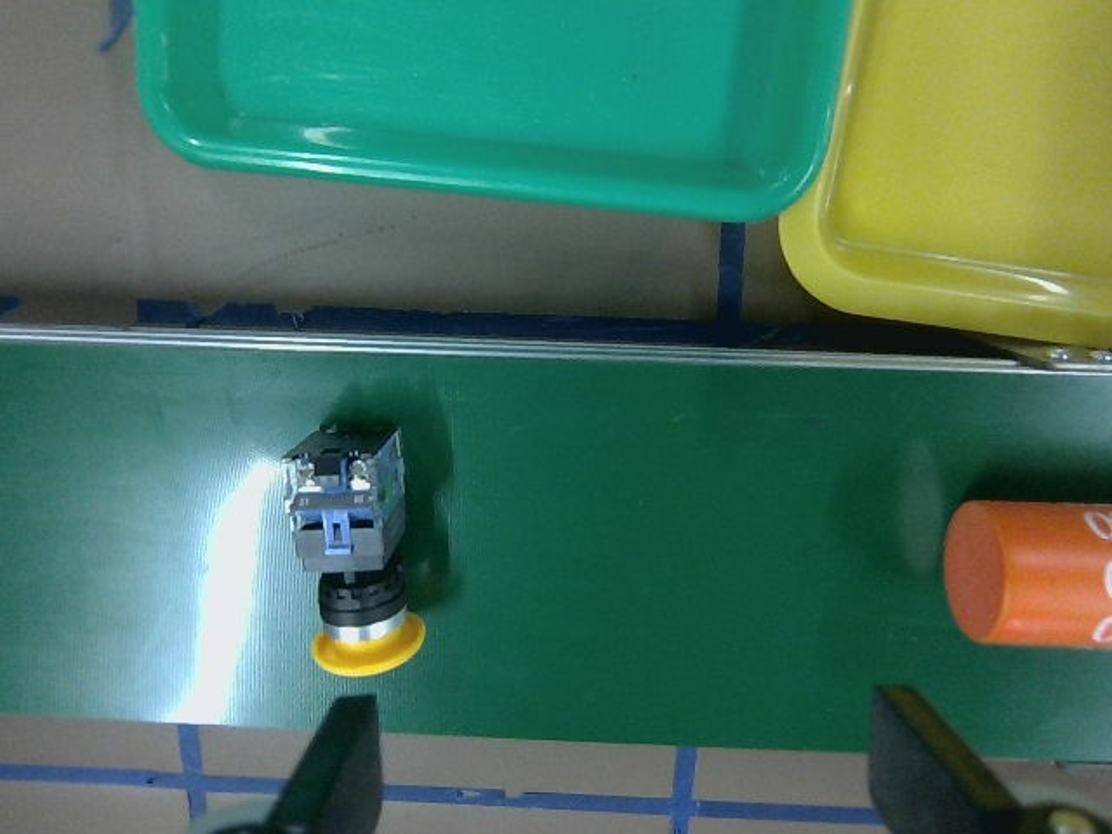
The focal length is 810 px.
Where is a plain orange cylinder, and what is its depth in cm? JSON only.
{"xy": [1029, 565], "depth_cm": 25.3}
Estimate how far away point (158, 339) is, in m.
0.27
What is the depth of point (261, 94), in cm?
31.0
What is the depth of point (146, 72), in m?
0.29
